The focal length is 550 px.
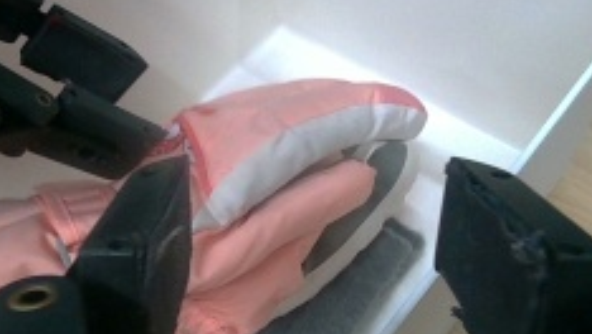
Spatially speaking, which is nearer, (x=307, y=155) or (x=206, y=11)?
(x=307, y=155)

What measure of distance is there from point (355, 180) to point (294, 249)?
0.035 metres

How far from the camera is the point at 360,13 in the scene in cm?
32.9

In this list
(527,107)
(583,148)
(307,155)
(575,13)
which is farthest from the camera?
(583,148)

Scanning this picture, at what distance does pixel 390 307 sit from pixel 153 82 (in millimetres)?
185

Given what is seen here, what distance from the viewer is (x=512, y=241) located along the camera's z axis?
8.0cm

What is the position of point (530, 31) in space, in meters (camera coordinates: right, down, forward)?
(0.107, -0.062, 0.261)

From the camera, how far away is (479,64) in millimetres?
295

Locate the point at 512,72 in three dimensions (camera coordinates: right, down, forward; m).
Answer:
(0.108, -0.048, 0.285)

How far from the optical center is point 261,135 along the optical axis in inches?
7.86

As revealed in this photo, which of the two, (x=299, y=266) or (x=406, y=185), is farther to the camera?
(x=406, y=185)

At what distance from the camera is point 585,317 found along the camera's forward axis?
7.5 cm

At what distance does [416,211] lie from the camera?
0.303m

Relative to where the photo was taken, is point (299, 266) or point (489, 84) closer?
point (299, 266)

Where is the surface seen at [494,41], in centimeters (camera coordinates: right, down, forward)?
(9.7, -6.2, 27.9)

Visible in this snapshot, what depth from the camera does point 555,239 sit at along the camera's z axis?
2.98 inches

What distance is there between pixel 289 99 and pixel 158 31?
0.426 ft

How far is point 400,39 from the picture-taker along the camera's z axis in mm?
321

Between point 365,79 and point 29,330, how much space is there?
1.037 ft

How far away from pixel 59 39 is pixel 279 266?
0.113 m

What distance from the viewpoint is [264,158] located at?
0.195 metres

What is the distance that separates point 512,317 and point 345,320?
199 mm

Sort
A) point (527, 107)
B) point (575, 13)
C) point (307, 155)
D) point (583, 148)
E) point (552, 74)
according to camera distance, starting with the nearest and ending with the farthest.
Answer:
point (307, 155) → point (575, 13) → point (552, 74) → point (527, 107) → point (583, 148)
